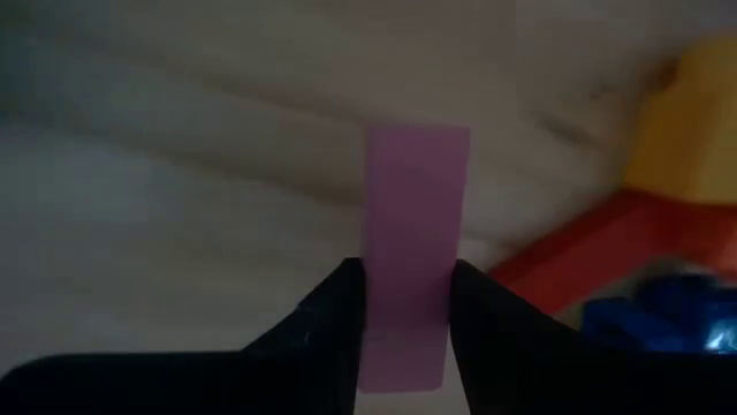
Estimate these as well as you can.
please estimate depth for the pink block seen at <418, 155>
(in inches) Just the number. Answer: 3.5
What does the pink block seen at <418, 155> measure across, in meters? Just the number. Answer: 0.023
